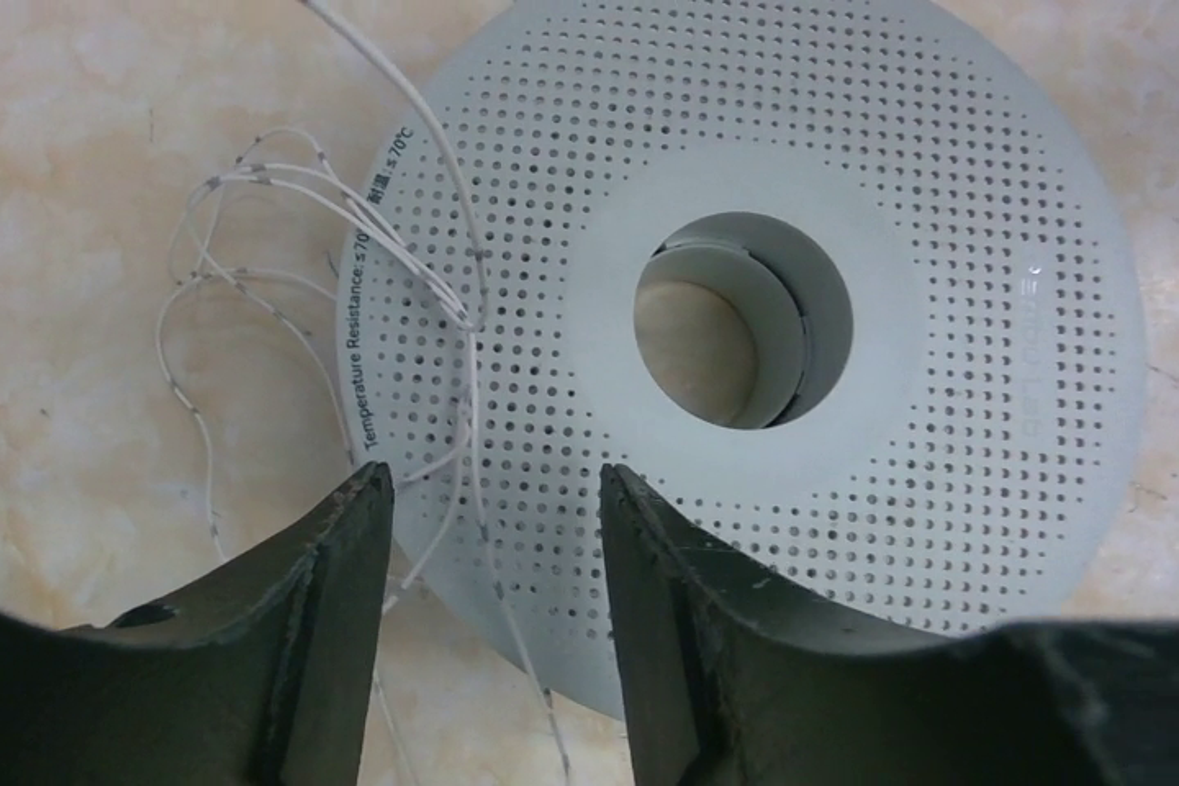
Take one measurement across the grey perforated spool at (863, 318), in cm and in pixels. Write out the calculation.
Physical span ≈ 16.4 cm
Edge pixels: (481, 371), (1135, 282)
Span in pixels = sqrt((1135 - 481)^2 + (371 - 282)^2) = 660 px
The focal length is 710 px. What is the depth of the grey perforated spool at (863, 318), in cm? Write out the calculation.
Depth = focal length * physical span / span in pixels = 710 * 16.4 / 660 = 17.6 cm
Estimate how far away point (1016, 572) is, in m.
0.165
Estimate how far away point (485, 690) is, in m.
0.225
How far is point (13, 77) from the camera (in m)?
0.247
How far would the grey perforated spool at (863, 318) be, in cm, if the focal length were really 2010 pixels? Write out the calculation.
Depth = focal length * physical span / span in pixels = 2010 * 16.4 / 660 = 49.9 cm
